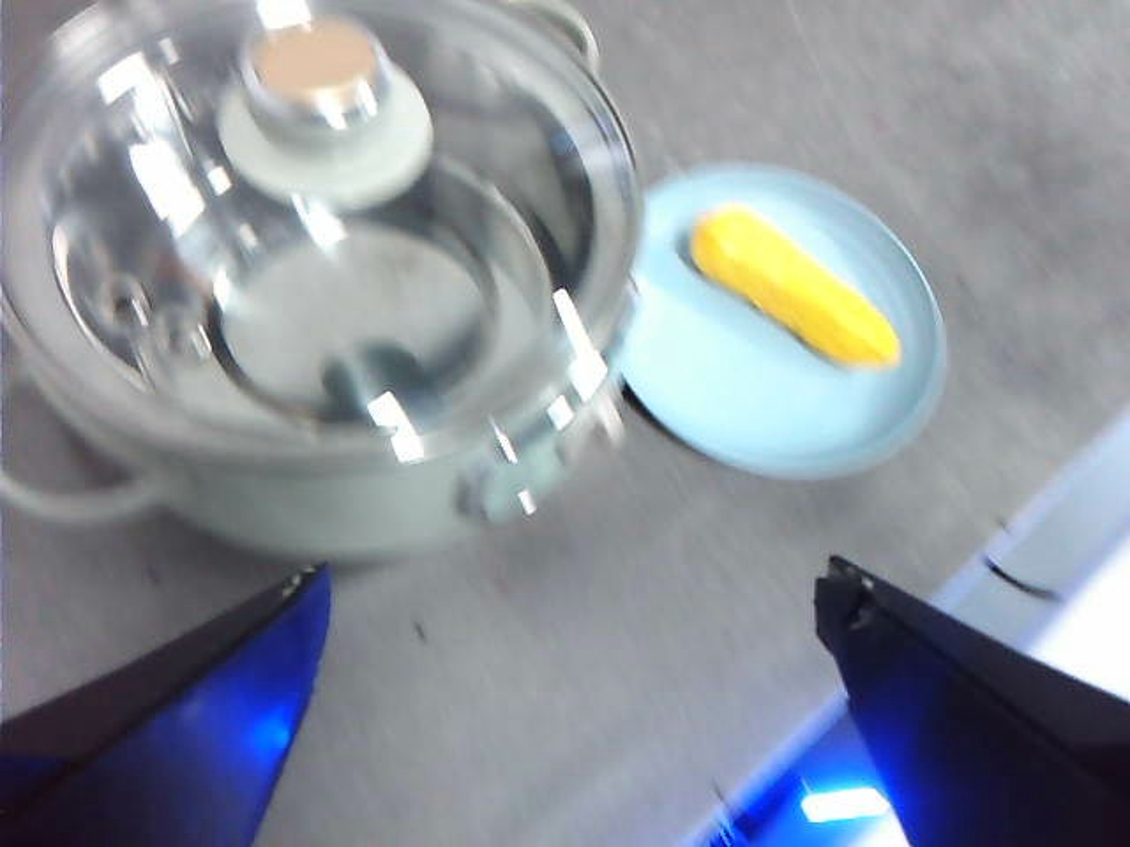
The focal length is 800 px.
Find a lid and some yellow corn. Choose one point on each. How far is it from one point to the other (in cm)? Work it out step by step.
Lid: pixel (359, 313), depth ≈ 40.8 cm
Yellow corn: pixel (738, 247), depth ≈ 44.5 cm
Offset across the image ≈ 20.5 cm
Depth offset = 44.5 - 40.8 = 3.7 cm
Straight-line distance = √(offset across the image² + depth offset²) = √(20.5² + 3.7²) = 20.8 cm
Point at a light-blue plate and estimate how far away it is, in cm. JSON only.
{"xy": [712, 366], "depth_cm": 44.7}
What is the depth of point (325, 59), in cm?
25.8
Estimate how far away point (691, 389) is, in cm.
44.0
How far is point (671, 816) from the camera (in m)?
0.360
